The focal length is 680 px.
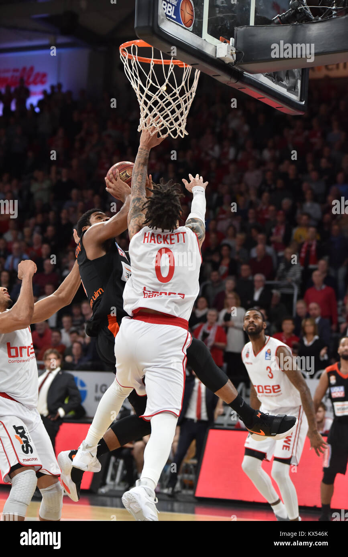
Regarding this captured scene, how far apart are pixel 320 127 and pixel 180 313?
10721 millimetres

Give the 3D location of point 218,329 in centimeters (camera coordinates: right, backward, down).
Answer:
(74, -1134, 85)

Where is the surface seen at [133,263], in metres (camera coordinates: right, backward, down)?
(-0.29, -4.92, -0.11)

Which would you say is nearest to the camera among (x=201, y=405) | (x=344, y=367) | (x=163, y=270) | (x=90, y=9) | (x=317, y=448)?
(x=163, y=270)

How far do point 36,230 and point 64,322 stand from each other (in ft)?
10.6

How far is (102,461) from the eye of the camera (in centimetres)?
1070

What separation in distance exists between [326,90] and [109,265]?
11640 mm

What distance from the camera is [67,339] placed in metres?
12.7

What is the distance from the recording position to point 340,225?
40.7 feet

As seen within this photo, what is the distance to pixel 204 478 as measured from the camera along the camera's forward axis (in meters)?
10.1

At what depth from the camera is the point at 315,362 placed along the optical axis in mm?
10367

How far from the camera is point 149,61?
246 inches

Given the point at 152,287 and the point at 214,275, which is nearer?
the point at 152,287

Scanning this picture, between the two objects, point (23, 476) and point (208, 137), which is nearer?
point (23, 476)

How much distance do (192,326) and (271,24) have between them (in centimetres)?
688

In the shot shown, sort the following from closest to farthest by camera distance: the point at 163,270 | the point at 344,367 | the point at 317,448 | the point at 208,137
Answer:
the point at 163,270 → the point at 317,448 → the point at 344,367 → the point at 208,137

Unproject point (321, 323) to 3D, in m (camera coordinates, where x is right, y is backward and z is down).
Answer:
(2.39, -10.98, 0.72)

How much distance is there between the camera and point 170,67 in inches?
233

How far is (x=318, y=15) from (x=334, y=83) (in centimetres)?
1076

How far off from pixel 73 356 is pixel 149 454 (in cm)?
763

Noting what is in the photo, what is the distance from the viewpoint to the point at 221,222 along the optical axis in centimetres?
1367

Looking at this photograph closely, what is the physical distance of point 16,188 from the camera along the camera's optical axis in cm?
1669

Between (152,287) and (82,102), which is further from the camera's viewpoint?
(82,102)
